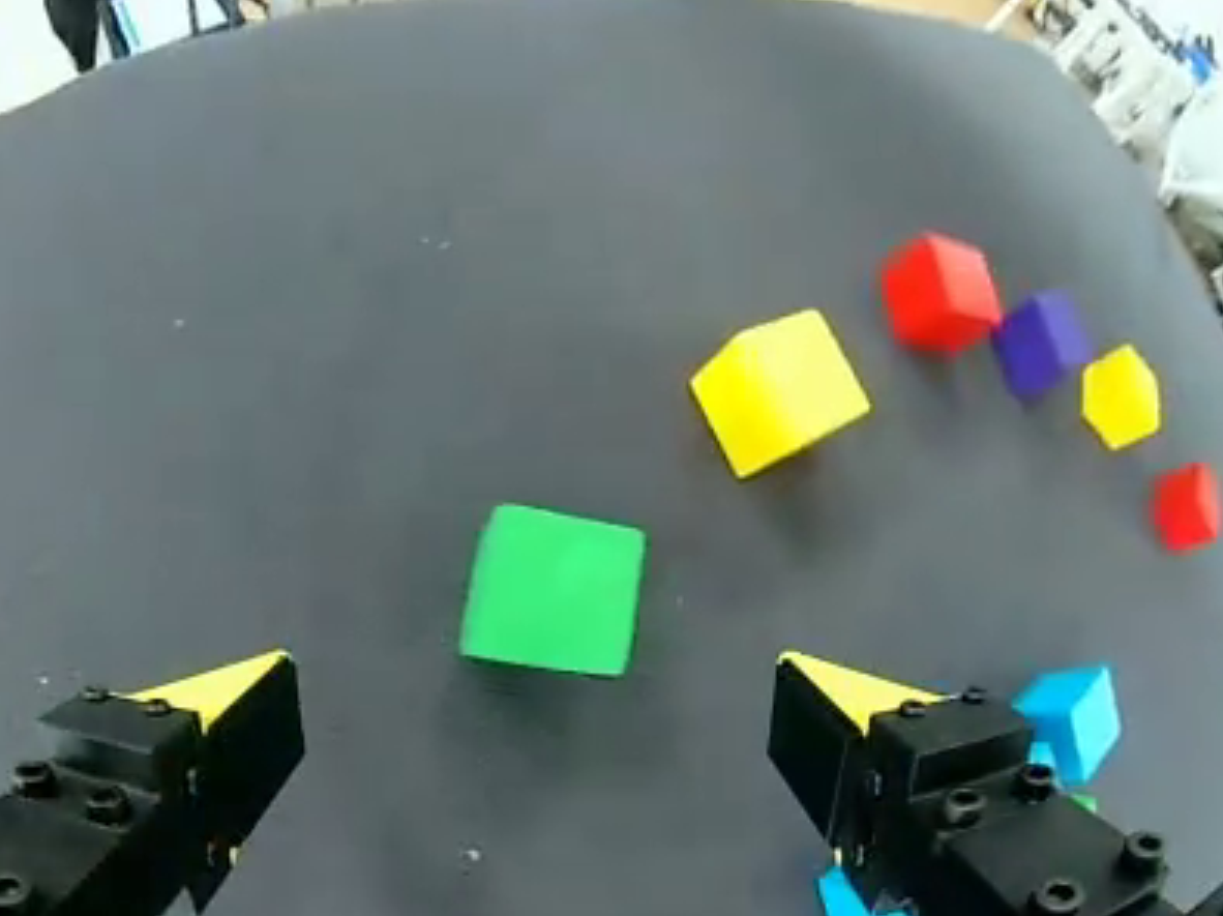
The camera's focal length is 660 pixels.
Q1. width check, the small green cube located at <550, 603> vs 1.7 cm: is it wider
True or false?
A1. True.

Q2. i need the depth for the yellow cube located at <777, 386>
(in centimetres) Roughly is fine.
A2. 15 cm.

